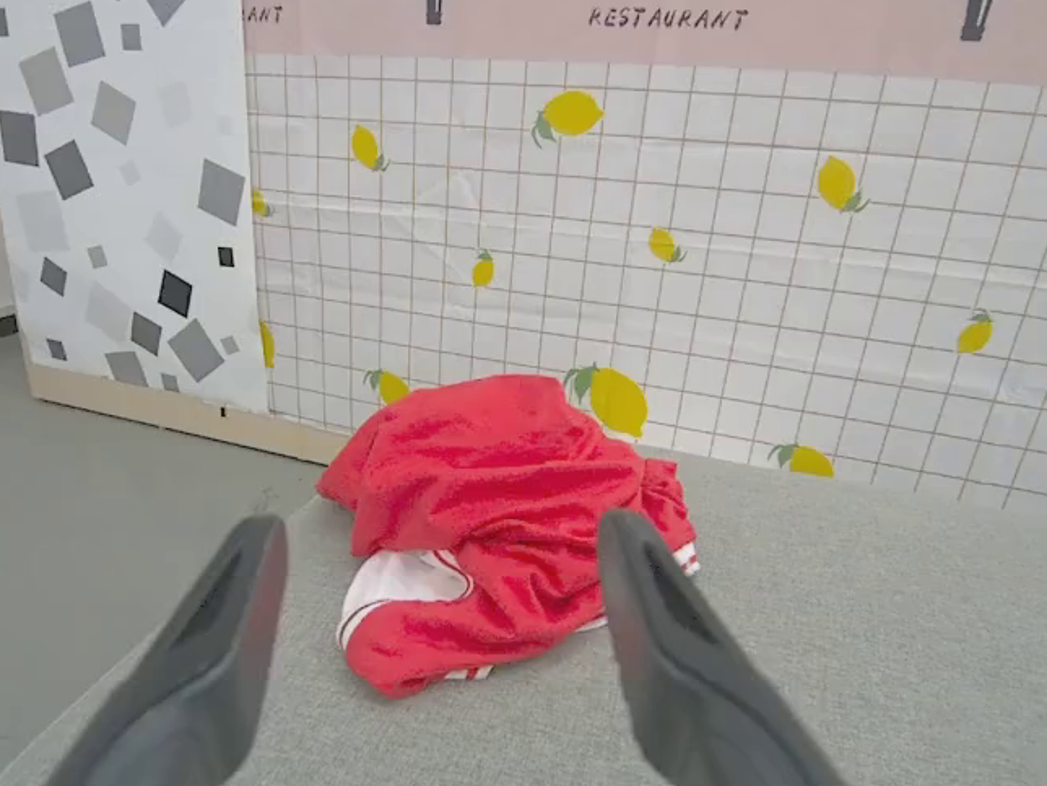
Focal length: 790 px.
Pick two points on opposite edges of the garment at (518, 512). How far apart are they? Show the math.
True span ≈ 17.6 cm
Opposite edges: (370, 556), (676, 467)
Span in pixels = √((676 − 370)² + (556 − 467)²) = 319 px
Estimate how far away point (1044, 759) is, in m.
0.292
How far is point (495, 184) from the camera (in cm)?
101.5
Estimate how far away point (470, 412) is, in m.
0.399
